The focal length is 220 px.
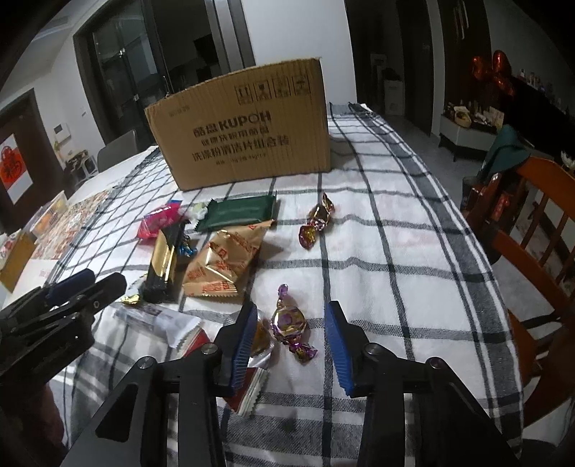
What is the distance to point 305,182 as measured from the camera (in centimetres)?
26.7

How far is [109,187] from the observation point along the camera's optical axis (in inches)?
19.83

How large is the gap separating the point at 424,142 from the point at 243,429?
2.68 metres

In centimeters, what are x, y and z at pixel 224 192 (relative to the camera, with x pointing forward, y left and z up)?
(28.9, 9.1, 7.6)

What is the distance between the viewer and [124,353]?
0.14 meters

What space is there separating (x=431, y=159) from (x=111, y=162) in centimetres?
240.1

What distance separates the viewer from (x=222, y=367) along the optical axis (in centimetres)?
6.9

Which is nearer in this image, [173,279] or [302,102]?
[173,279]

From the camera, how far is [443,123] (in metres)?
1.59

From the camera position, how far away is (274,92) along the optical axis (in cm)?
19.7

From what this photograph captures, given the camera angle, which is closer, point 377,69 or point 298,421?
point 298,421

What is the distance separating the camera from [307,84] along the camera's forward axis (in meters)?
0.19

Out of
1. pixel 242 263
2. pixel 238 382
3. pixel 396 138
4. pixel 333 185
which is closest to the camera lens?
pixel 238 382

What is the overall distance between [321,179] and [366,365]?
0.23 meters

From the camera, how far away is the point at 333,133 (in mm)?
380

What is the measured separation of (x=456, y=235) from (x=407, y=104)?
340.3 cm

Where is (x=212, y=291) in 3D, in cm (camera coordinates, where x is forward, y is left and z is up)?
(15.2, 5.7, -3.2)
